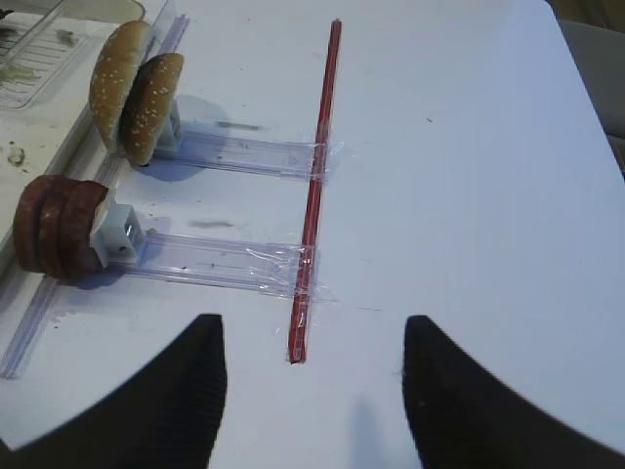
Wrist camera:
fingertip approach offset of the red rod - 23.8 centimeters
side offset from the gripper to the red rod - 0.2 centimeters right
